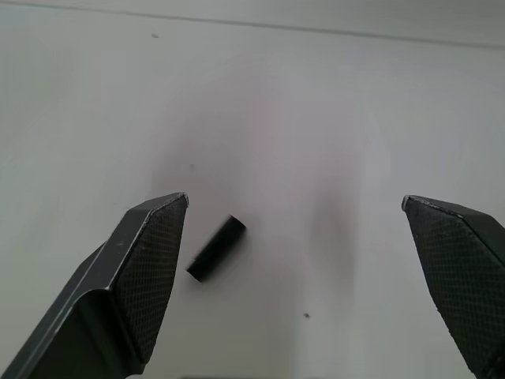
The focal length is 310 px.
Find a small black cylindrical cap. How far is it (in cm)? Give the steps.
Position in the image: (217, 249)
Edge pixels: (194, 278), (240, 221)
Span in the image = sqrt((240 - 194)^2 + (278 - 221)^2) = 73 px
True span: about 3.3 cm
Depth = focal length * true span / span in the image = 310 * 3.3 / 73 = 14.0 cm
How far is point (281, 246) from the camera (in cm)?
14.3
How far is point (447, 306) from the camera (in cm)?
7.7
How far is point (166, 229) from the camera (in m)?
0.082
